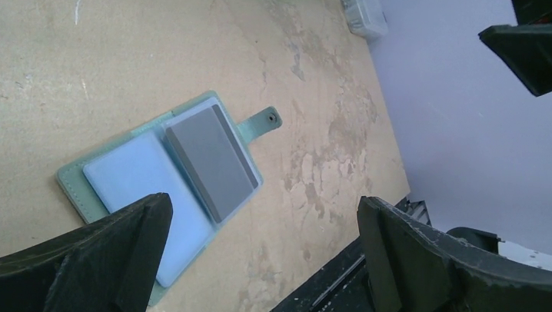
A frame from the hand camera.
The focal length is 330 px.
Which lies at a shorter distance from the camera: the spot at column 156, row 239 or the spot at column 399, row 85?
spot at column 156, row 239
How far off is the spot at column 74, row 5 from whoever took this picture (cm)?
23
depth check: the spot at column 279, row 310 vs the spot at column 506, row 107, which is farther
spot at column 506, row 107
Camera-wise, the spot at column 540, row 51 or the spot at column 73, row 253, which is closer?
spot at column 73, row 253
